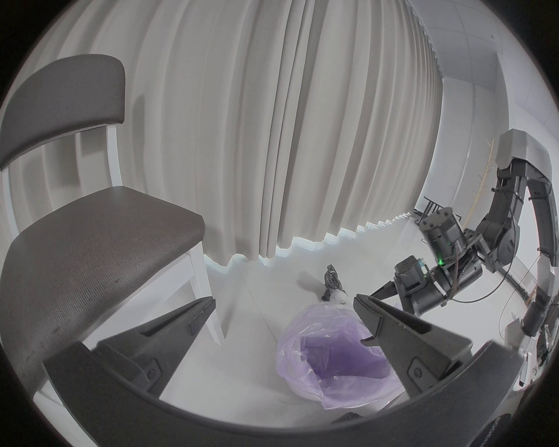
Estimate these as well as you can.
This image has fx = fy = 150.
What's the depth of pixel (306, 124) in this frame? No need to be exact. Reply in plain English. From the viewpoint of this photo, pixel (306, 124) is 56 cm away.
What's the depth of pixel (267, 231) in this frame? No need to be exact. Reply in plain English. From the viewpoint of this photo, pixel (267, 231) is 68 cm away.
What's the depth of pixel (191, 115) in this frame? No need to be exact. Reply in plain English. From the viewpoint of this photo, pixel (191, 115) is 38 cm away.
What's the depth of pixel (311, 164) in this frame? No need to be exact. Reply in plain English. From the viewpoint of this photo, pixel (311, 164) is 70 cm away.
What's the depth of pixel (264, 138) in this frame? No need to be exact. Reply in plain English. From the viewpoint of this photo, pixel (264, 138) is 47 cm away.
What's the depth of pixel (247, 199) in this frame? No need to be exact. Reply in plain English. From the viewpoint of this photo, pixel (247, 199) is 59 cm away.
